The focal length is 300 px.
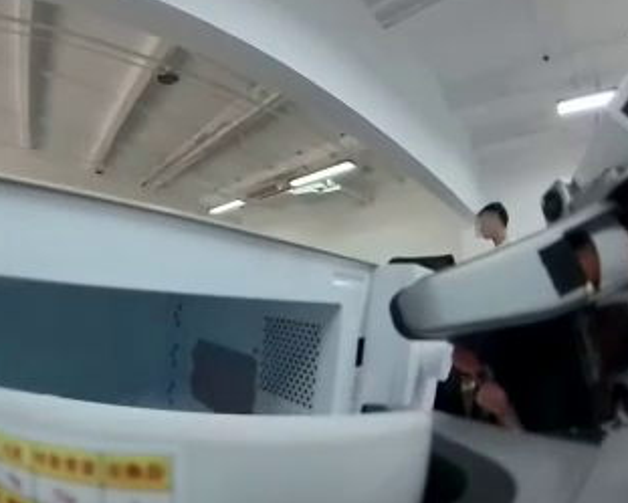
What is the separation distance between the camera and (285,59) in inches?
65.55

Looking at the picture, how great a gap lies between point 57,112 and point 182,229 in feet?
19.130

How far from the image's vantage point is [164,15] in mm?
1135

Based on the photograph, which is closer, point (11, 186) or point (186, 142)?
point (11, 186)

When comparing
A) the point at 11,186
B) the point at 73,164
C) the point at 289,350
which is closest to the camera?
the point at 11,186

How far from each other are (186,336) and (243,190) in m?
6.329

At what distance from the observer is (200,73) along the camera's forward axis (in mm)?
3269

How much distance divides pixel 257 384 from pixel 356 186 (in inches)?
242.16

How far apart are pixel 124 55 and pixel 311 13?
230.8 centimetres

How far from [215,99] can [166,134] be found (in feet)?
4.543

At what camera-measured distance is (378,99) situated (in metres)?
2.513

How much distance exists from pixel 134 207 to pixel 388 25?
12.040 feet

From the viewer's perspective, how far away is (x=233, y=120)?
14.313ft

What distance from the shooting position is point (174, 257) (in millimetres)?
132

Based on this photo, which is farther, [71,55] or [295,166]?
[295,166]

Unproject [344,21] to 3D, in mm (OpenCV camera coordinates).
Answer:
(382, -1856, 2313)

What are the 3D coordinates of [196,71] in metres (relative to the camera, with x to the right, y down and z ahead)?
(-1.246, -2.215, 3.222)

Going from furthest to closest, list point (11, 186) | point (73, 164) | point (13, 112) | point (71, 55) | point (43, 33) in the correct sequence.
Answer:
point (73, 164), point (13, 112), point (71, 55), point (43, 33), point (11, 186)

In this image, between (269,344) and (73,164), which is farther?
(73,164)

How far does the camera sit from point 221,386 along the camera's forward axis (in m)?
0.317

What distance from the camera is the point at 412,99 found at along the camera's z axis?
3146 millimetres

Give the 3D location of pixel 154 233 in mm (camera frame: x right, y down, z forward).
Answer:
(-70, -9, 124)

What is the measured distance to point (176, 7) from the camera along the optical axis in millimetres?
1123
